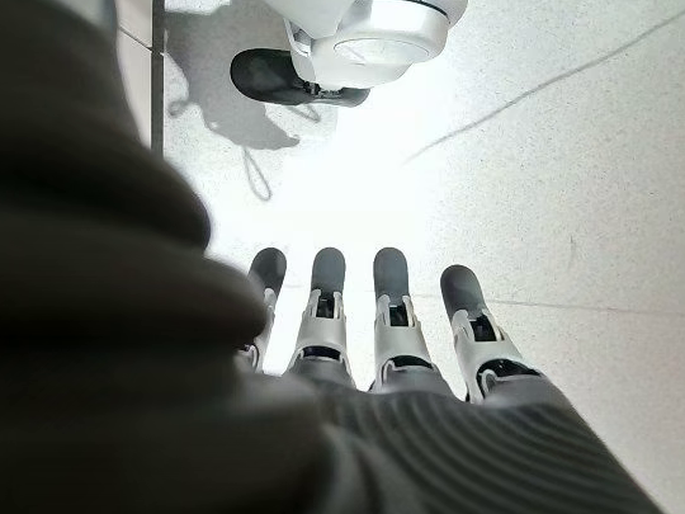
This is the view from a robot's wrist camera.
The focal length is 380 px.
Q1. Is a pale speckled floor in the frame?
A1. Yep.

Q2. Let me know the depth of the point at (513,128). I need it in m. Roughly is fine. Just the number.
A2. 0.51

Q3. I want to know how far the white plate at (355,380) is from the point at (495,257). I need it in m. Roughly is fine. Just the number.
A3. Can't see any white plate.

